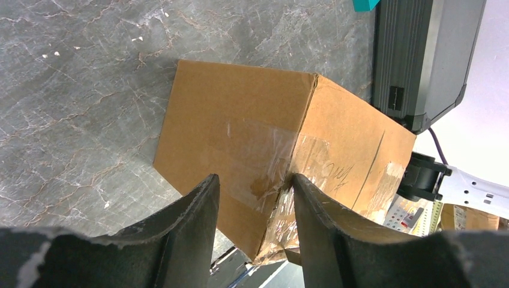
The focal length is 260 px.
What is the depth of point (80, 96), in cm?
20.1
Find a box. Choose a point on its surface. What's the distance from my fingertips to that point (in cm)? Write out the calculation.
Where the fingertips would meet: at (255, 177), depth ≈ 14.9 cm
Box: at (262, 124), depth ≈ 15.5 cm
Ahead = object depth − fingertip depth = 15.5 − 14.9 = 0.6 cm
Right of the fingertips ≈ 0.4 cm
Down from the fingertips ≈ -3.1 cm
Total distance = √(ahead² + right² + down²) = √(0.6² + 0.4² + (-3.1)²) = 3.2 cm
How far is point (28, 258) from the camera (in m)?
0.03
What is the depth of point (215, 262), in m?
0.36
